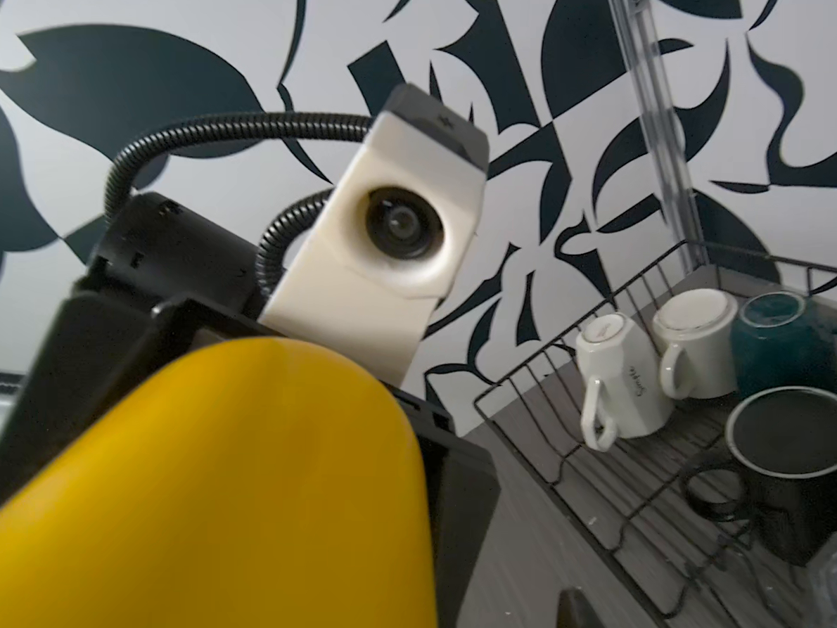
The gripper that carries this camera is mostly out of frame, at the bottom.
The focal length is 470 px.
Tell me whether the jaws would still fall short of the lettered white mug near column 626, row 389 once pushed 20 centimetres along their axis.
yes

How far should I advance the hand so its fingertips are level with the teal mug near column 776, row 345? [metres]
0.273 metres along the approach axis.

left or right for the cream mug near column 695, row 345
Pretty sure it's right.

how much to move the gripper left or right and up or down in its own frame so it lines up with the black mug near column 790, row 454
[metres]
Aligning the claw with the black mug near column 790, row 454 in the gripper's own frame takes 0.193 metres right and 0.111 metres down.

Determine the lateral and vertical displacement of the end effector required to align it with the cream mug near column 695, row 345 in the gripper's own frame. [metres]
Aligning the claw with the cream mug near column 695, row 345 in the gripper frame takes 0.202 metres right and 0.125 metres down.

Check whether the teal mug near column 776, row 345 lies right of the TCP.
yes

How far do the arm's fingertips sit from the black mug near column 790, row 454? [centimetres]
About 28.8 centimetres straight-line.

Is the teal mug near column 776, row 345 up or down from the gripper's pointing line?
In the tool frame, pointing straight at the teal mug near column 776, row 345 requires the gripper to move down.

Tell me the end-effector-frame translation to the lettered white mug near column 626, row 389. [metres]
The TCP reaches the lettered white mug near column 626, row 389 after a tool-frame translation of 0.136 metres right, 0.165 metres down and 0.342 metres forward.

